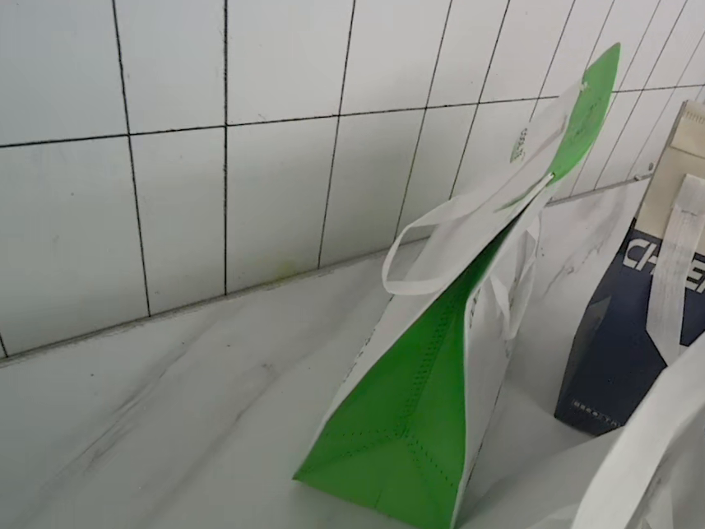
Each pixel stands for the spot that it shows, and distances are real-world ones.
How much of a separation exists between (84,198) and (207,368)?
12.2cm

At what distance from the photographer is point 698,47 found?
1.961 ft

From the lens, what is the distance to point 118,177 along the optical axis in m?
0.418

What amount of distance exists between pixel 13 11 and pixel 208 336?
206 millimetres

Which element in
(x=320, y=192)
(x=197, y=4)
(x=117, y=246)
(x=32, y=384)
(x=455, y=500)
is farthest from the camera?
(x=320, y=192)

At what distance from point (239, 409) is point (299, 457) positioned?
0.166 feet

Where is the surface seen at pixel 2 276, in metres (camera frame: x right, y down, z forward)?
(-0.197, 0.007, 0.433)

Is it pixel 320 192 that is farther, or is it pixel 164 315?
pixel 320 192

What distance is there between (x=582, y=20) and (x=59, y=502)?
1.662 ft

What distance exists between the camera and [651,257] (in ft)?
1.115

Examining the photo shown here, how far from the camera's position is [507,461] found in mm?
406

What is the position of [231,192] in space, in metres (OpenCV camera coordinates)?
(-0.079, -0.049, 0.460)

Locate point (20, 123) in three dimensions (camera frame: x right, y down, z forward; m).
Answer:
(-0.163, -0.070, 0.375)

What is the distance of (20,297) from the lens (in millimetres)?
446

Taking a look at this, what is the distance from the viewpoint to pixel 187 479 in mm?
383

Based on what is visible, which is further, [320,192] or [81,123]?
[320,192]

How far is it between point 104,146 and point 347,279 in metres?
0.189

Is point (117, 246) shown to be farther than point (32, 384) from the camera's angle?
Yes

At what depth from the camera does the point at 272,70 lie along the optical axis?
1.332ft

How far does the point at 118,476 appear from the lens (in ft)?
1.254

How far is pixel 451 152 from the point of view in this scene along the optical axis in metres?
0.530

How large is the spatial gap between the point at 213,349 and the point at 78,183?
0.409 ft

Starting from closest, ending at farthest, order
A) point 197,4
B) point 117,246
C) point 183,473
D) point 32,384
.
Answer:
point 197,4 → point 183,473 → point 32,384 → point 117,246
